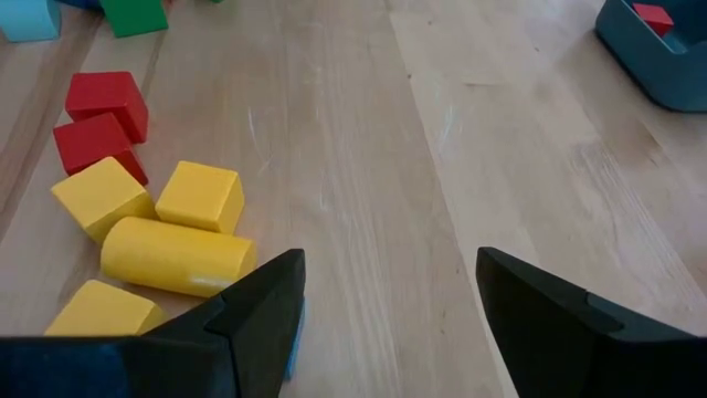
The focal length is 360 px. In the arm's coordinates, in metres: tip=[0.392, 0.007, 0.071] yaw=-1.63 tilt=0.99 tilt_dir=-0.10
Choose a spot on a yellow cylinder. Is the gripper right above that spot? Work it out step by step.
Yellow cylinder: pixel (178, 257)
Going straight down, the gripper lands at: (366, 334)
Offset right in the image ≈ -0.084 m
Offset up in the image ≈ 0.022 m
Image right, in the arm's axes = (cos(yaw), sin(yaw)) = (cos(-1.63), sin(-1.63)) = (-0.059, -0.998)
Image up, in the arm's axes = (-sin(yaw), cos(yaw)) = (0.998, -0.059)
Move = offset right * image right + offset up * image up = -0.084 * (-0.059, -0.998) + 0.022 * (0.998, -0.059) = (0.027, 0.083) m
New position = tip + move = (0.392, 0.007) + (0.027, 0.083) = (0.419, 0.090) m
Length of the move = sqrt(0.027^2 + 0.083^2) = 0.087 m
Lined up (within 0.02 m)? 0.087 >= 0.02, so no
